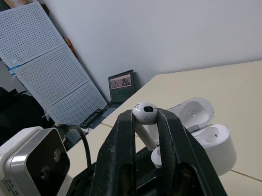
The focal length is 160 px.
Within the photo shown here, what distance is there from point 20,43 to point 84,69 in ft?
1.50

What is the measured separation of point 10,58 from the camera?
1008mm

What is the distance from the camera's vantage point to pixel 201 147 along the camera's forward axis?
67 mm

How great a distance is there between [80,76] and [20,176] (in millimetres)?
1233

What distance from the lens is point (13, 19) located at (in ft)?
3.32

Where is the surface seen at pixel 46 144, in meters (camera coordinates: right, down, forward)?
(-0.063, 0.034, 0.116)

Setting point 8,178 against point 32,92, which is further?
point 32,92

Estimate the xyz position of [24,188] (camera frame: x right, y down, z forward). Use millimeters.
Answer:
(-65, 55, 95)

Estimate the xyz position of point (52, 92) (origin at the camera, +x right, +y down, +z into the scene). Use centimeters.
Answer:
(-57.2, -3.8, 114.6)

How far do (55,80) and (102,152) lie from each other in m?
1.23

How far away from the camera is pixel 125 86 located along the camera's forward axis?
101.8cm

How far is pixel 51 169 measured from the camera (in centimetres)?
11.6

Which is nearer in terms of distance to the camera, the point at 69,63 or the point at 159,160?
the point at 159,160

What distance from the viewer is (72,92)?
122.9cm

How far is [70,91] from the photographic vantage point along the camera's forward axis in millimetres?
1216

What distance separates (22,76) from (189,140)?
1.24m

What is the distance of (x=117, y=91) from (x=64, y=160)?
964 millimetres

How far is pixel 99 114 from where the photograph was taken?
42.41 inches

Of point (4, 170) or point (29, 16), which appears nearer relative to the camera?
point (4, 170)

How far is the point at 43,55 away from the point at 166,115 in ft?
4.09

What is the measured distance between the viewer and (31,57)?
1.07 meters
